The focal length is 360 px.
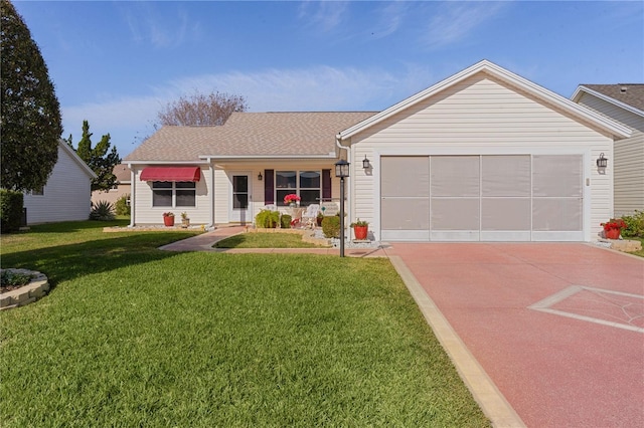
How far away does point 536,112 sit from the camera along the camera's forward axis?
10789 mm

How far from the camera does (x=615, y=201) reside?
51.8 ft

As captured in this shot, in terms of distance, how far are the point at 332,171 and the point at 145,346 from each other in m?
13.5

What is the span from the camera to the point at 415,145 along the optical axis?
36.0 ft

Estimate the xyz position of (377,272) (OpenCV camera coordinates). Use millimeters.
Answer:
(1074, 1133, 6848)

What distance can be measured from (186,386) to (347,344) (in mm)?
1543

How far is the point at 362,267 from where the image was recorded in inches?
287

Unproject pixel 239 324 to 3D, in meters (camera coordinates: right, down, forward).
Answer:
(-0.95, 1.27, 4.11)

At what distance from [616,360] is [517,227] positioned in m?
8.30

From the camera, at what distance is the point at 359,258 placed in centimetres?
833

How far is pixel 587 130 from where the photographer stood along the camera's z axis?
10.7 metres

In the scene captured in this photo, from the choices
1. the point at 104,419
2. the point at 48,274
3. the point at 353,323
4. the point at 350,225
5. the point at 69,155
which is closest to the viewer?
the point at 104,419

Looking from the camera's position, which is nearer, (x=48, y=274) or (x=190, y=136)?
(x=48, y=274)

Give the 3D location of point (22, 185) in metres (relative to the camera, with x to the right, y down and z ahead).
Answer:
(-5.03, -0.48, 5.98)

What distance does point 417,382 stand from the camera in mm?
2873

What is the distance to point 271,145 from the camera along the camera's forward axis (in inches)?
643

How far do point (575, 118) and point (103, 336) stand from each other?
1280cm

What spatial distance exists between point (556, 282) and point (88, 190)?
83.6ft

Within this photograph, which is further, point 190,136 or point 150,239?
point 190,136

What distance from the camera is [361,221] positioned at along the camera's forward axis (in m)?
10.8

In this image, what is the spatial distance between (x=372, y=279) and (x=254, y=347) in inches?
127

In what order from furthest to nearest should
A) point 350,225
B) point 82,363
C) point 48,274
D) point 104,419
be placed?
point 350,225
point 48,274
point 82,363
point 104,419

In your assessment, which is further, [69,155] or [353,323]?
[69,155]
